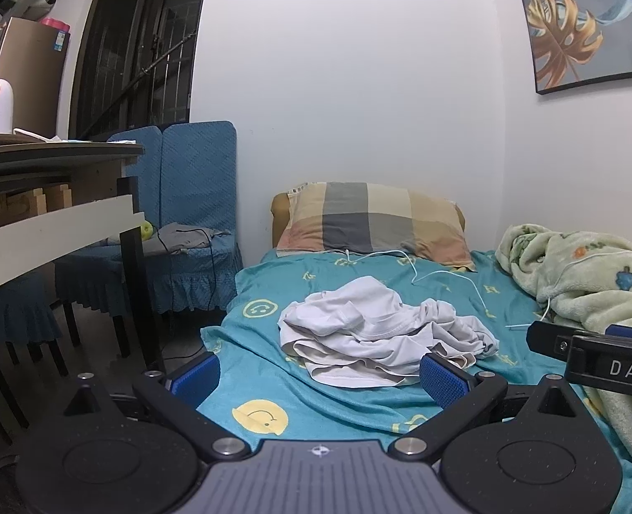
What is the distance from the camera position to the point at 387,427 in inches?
12.30

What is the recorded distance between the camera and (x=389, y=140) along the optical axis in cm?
134.1

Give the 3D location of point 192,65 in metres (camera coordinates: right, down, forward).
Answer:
(-0.623, -0.982, 1.268)

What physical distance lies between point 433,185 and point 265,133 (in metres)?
0.821

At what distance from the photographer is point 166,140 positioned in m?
1.269

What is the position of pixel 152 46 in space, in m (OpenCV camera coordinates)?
(-0.945, -1.249, 1.313)

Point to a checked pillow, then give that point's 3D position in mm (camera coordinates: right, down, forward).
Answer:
[371, 223], at (206, -125, 1147)

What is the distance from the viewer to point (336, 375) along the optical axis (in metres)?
0.418

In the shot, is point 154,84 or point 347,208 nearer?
point 347,208

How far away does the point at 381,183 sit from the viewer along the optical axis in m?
1.386

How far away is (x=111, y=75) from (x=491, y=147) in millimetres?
2175

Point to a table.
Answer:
(47, 190)

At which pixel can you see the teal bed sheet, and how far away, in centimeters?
[342, 412], 34.7 centimeters

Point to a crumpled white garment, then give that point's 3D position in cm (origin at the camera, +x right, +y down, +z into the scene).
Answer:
(380, 336), at (9.6, 11.7, 44.3)

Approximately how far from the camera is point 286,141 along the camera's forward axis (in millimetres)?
1360

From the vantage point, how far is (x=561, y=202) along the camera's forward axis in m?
0.948

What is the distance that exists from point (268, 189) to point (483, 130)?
44.02 inches

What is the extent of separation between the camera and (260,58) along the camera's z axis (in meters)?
1.251

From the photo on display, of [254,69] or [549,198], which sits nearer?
[549,198]

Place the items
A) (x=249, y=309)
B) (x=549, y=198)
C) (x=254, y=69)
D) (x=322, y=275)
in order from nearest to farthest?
1. (x=249, y=309)
2. (x=322, y=275)
3. (x=549, y=198)
4. (x=254, y=69)

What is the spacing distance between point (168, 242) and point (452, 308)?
0.954 metres
